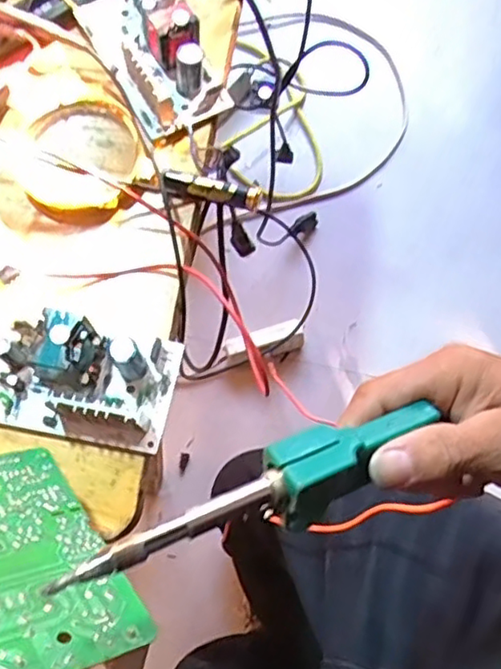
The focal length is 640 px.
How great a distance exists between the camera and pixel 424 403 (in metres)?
0.293

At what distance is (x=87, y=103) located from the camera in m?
0.465

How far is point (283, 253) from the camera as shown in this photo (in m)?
1.047

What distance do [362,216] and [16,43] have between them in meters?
0.710

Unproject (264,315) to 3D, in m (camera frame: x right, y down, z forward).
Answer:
(0.024, -0.032, 1.105)

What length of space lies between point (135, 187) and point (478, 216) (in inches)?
33.28

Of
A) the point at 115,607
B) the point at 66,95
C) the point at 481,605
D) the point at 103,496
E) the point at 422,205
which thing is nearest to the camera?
the point at 115,607

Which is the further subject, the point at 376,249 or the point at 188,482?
the point at 376,249

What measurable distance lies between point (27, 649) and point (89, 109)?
0.359 m

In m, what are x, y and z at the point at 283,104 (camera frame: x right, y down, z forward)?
(0.057, -0.391, 1.103)

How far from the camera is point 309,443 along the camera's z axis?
27.3cm

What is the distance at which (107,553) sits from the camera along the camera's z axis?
0.238 metres

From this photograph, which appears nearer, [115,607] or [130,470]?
[115,607]

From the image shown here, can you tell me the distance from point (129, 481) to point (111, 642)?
13.7cm

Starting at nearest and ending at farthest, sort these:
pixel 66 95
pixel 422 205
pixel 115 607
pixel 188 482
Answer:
pixel 115 607
pixel 66 95
pixel 188 482
pixel 422 205

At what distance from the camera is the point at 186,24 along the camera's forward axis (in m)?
0.448

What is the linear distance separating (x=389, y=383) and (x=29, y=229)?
0.278 m

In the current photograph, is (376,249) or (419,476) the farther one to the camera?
(376,249)

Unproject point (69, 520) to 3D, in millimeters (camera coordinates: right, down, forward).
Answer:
(-88, 90, 309)

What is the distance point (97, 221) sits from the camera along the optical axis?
17.66 inches

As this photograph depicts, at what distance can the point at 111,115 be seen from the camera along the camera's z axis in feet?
1.516

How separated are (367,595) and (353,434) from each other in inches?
11.95

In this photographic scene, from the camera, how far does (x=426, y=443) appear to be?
0.274 m
